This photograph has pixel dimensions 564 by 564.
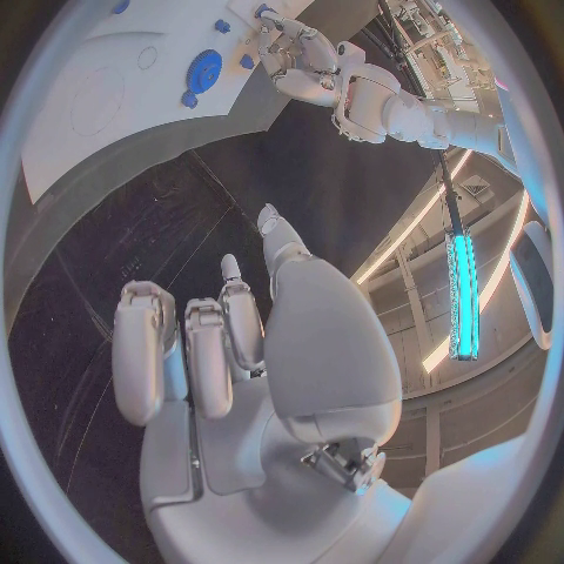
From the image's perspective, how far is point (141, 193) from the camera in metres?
0.500

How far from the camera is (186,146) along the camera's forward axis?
0.746 feet

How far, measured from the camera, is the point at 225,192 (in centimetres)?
81.6

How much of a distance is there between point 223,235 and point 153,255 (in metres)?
0.345

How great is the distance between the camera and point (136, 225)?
477 millimetres

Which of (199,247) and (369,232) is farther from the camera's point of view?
(369,232)

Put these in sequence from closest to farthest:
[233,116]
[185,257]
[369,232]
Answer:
[233,116] < [185,257] < [369,232]

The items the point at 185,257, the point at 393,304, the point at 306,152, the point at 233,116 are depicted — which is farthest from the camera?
the point at 393,304

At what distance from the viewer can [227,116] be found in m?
0.271

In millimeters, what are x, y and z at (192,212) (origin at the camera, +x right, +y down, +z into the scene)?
(-395, -263, 661)

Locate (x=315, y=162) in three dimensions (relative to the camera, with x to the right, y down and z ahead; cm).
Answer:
(22.7, -55.0, 80.4)

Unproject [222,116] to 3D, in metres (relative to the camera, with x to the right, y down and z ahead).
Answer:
(-0.113, -0.281, 0.257)

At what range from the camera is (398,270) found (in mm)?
2468

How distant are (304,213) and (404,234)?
6.414 feet

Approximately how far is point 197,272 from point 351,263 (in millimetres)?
1043

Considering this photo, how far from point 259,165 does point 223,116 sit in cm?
58.4

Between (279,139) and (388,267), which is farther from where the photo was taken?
(388,267)

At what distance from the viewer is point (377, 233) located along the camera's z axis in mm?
1026

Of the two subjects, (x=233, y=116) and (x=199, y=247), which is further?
(x=199, y=247)

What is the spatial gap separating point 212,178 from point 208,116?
634mm

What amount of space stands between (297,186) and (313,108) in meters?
0.375

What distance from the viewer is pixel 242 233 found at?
0.838m

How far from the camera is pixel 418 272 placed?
2.266 metres
